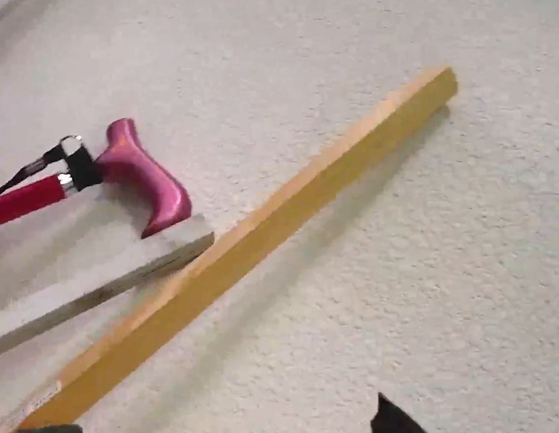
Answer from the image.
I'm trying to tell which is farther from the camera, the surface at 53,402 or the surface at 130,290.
The surface at 130,290

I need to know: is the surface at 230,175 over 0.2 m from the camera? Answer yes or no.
Yes

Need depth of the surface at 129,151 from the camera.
0.346 m

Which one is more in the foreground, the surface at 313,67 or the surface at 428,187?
The surface at 428,187

